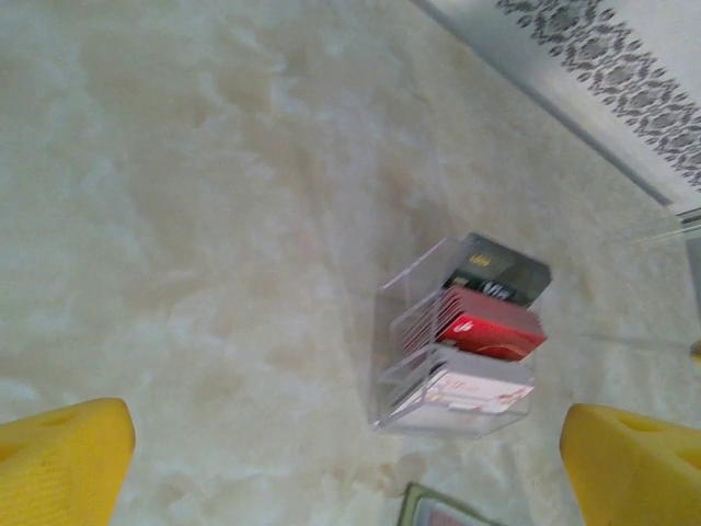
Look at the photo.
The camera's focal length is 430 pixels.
Of the pair the spot at (x=326, y=472) and the spot at (x=272, y=75), the one farther out is the spot at (x=272, y=75).
From the look of it, the spot at (x=466, y=377) is 260 millimetres from the camera.
The holder located at (x=422, y=503) sits 277 millimetres from the camera.
Along the viewing axis, the spot at (x=524, y=175) lies beyond the spot at (x=163, y=26) by 199 millimetres.
The camera depth at the rack located at (x=398, y=318) is 285 millimetres.
The actual distance between the holder located at (x=422, y=503) and the rack located at (x=398, y=318) is close to 120 millimetres.
